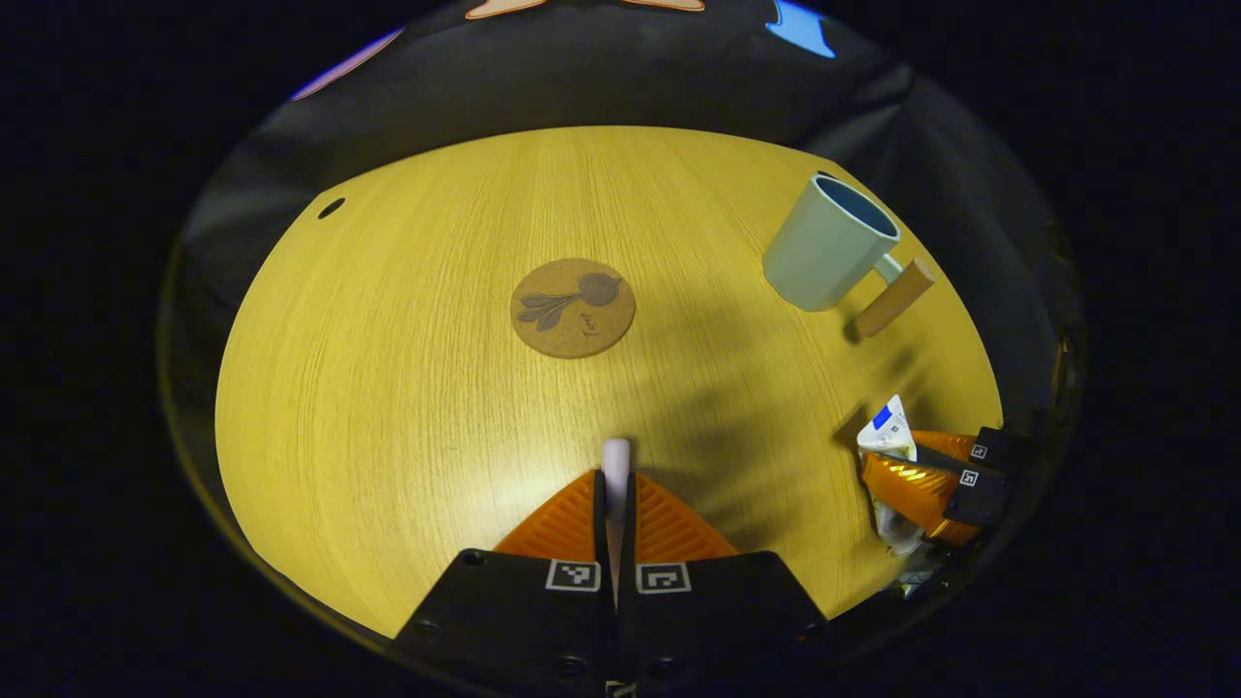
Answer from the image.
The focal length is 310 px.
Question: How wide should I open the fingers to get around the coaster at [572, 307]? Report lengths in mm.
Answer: About 89 mm, judging by the image.

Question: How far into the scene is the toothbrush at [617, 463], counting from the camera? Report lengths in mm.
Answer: Its depth is about 142 mm.

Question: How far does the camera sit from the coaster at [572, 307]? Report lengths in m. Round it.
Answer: The camera is 0.21 m from the coaster at [572, 307].

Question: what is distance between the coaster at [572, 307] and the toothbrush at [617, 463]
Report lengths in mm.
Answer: Looks like 122 mm.

